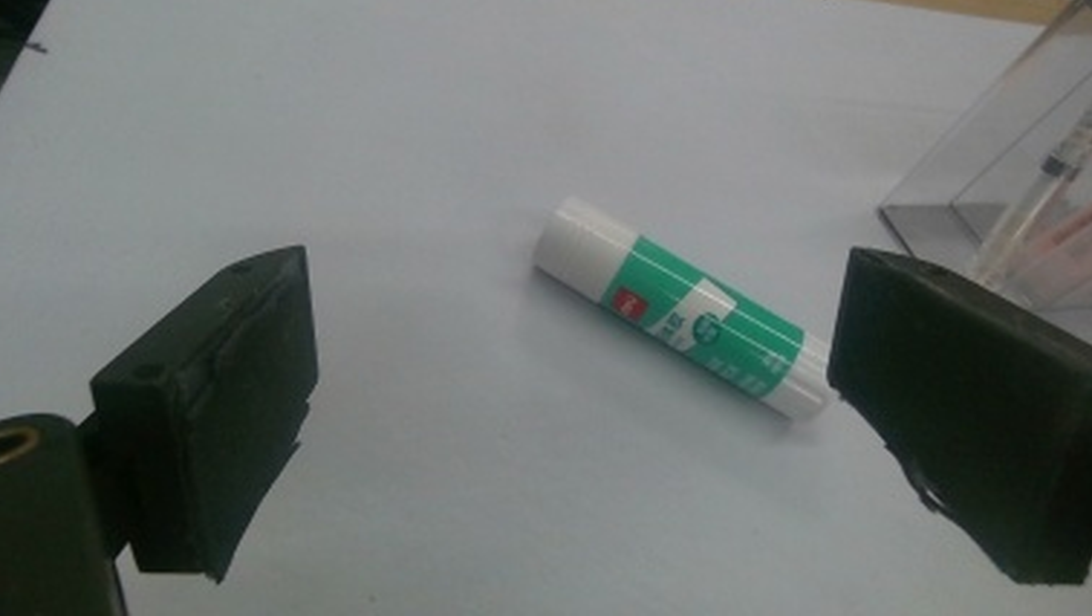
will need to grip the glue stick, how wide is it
From the image, the width of the glue stick is estimated at 0.024 m.

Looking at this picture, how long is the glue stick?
Measured along its longest side, the glue stick is about 0.097 m.

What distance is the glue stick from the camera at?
The glue stick appears at a camera distance of 0.191 m.

